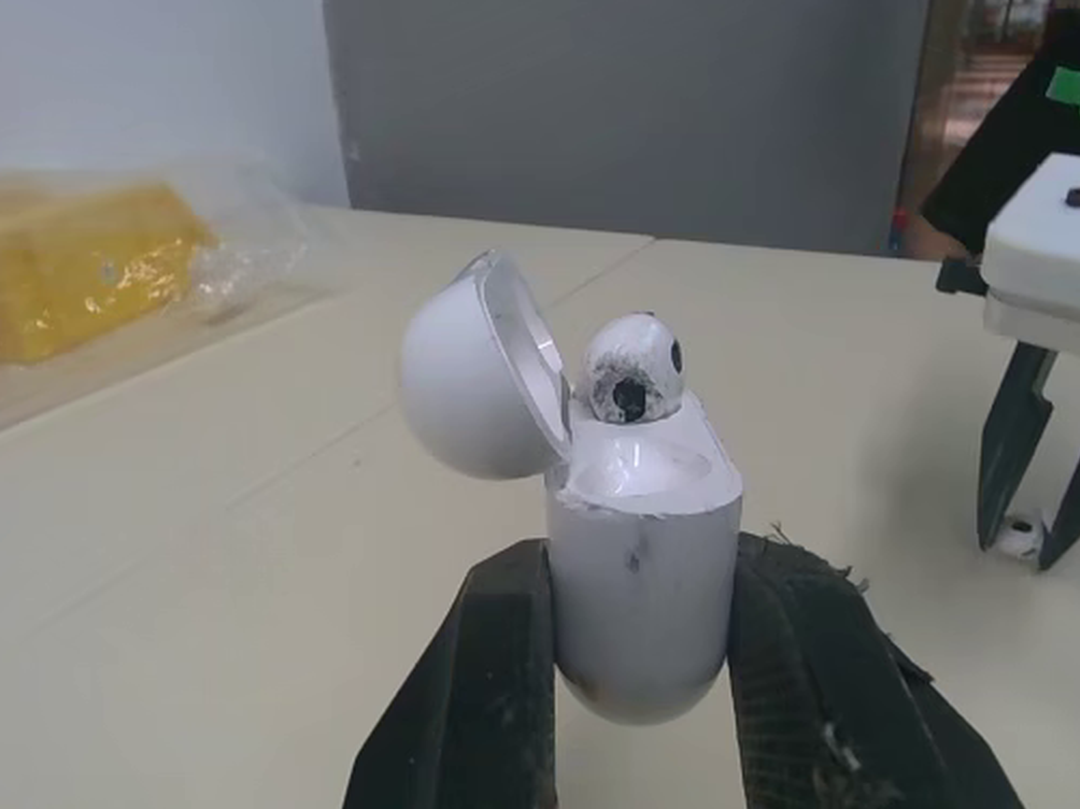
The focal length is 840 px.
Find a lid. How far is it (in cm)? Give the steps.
Location: (487, 366)
Edge pixels: (438, 294), (526, 476)
Size in the image = sqrt((526 - 438)^2 + (476 - 294)^2) = 202 px
Real size ≈ 2.0 cm
Depth = focal length * real size / size in the image = 840 * 2.0 / 202 = 8.3 cm
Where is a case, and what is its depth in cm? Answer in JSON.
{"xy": [635, 556], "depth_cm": 8.0}
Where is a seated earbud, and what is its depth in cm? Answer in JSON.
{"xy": [631, 371], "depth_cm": 8.4}
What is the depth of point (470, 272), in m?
0.085
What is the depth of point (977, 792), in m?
0.061
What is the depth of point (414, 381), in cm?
8.3
